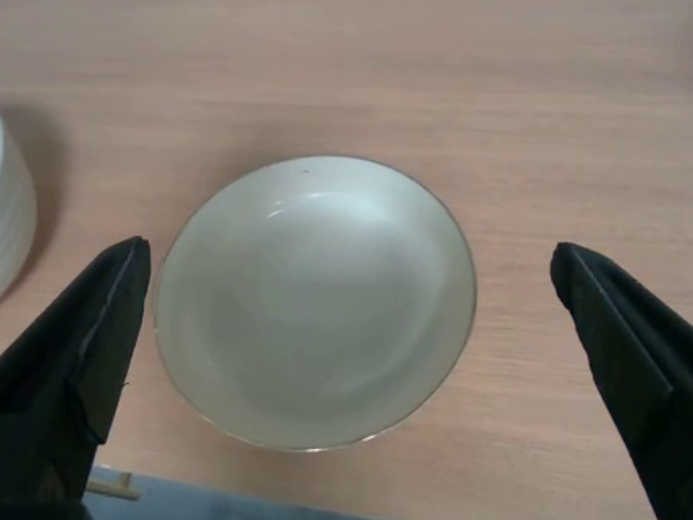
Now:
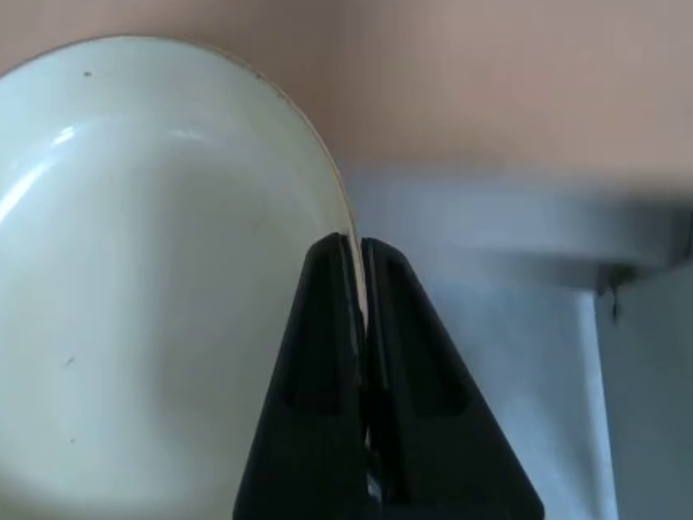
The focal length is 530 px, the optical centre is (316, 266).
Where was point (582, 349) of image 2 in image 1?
out of view
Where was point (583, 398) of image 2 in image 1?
out of view
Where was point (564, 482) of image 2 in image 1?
out of view
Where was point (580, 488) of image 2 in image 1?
out of view
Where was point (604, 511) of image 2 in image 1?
out of view
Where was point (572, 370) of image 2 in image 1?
out of view
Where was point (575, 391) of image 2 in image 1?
out of view
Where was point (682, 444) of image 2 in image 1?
out of view
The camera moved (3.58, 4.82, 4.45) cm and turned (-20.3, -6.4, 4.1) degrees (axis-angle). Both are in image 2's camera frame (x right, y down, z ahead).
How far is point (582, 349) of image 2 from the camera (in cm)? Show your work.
Same point in image 1: out of view, so can't triangulate
Estimated depth ≈ 82.7 cm
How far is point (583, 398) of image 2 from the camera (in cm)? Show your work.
Same point in image 1: out of view, so can't triangulate
Estimated depth ≈ 81.9 cm
